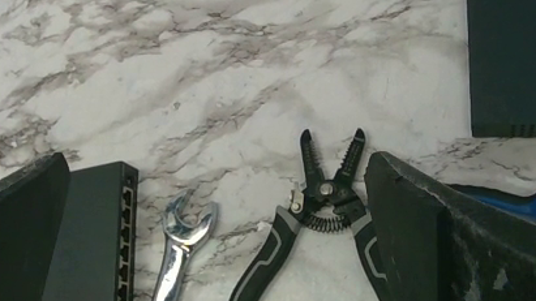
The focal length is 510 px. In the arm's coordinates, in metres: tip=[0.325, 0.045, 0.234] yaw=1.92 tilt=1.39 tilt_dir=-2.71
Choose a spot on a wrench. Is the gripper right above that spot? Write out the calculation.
Wrench: pixel (183, 237)
Going straight down, the gripper lands at: (364, 281)
Offset right in the image: about -0.128 m
Offset up in the image: about 0.039 m
Image right, in the arm's axes = (cos(yaw), sin(yaw)) = (cos(1.92), sin(1.92)) = (-0.342, 0.940)
Image up, in the arm's axes = (-sin(yaw), cos(yaw)) = (-0.940, -0.342)
Move = offset right * image right + offset up * image up = -0.128 * (-0.342, 0.940) + 0.039 * (-0.940, -0.342) = (0.007, -0.134) m
Target = tip + move = (0.325, 0.045) + (0.007, -0.134) = (0.332, -0.089) m
Length of the move = sqrt(0.007^2 + (-0.134)^2) = 0.134 m
Lined up (within 0.02 m)? 0.134 >= 0.02, so no
